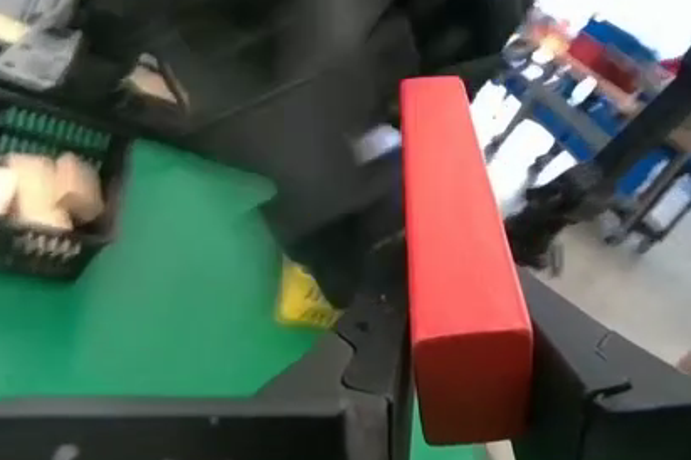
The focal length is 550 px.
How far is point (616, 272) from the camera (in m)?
3.736
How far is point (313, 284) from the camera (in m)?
0.432
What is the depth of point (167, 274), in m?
0.421
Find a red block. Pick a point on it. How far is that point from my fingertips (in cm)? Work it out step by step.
Where the fingertips would meet: at (446, 293), depth ≈ 11.0 cm
Red block: at (471, 333), depth ≈ 7.3 cm
Ahead = object depth - fingertip depth = 7.3 - 11.0 = -3.7 cm
Right of the fingertips ≈ 0.0 cm
Down from the fingertips ≈ -0.1 cm
Total distance = sqrt(ahead^2 + right^2 + down^2) = sqrt((-3.7)^2 + 0.0^2 + (-0.1)^2) = 3.7 cm
